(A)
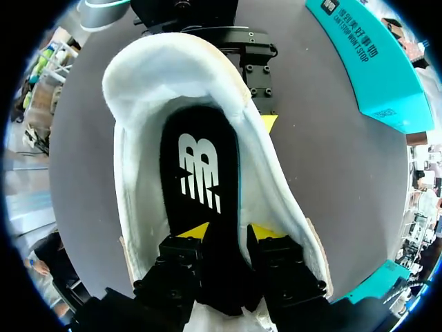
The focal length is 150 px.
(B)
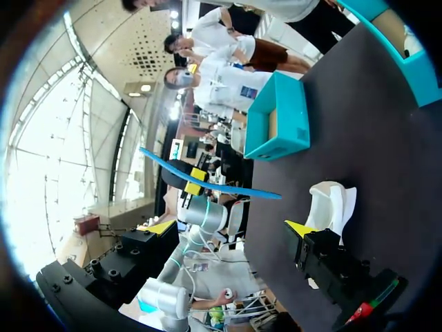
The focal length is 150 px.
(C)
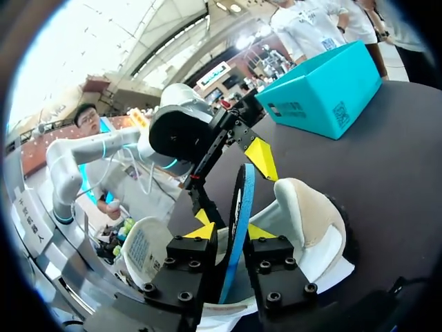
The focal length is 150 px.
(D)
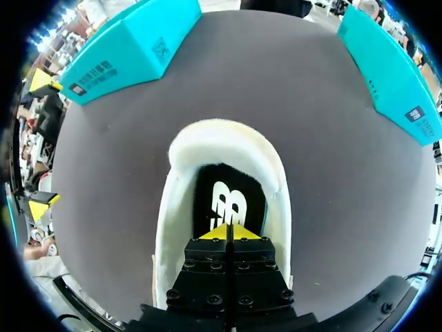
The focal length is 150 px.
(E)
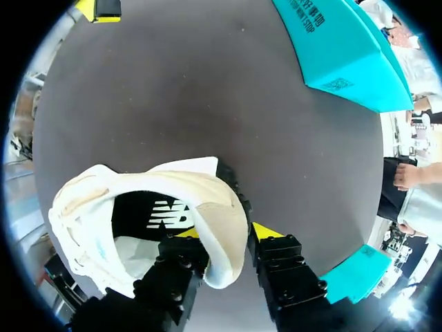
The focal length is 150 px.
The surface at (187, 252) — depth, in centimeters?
7.3 cm.
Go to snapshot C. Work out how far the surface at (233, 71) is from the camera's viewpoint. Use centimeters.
582.5 cm.
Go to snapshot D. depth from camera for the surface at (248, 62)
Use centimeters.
18.7 cm.
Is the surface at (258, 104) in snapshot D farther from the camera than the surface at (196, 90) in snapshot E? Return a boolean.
True
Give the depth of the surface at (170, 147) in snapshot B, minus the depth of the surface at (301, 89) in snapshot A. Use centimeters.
692.3 cm.
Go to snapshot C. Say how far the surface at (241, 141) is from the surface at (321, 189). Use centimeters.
15.1 cm.
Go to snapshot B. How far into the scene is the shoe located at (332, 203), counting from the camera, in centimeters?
24.3 cm.
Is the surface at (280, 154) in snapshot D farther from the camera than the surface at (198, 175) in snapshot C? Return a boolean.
False
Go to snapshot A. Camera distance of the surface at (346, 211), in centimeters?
15.8 cm.
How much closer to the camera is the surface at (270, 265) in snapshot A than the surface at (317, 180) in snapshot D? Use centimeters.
9.3 cm.
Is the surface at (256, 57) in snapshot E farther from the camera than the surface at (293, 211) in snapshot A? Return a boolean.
True
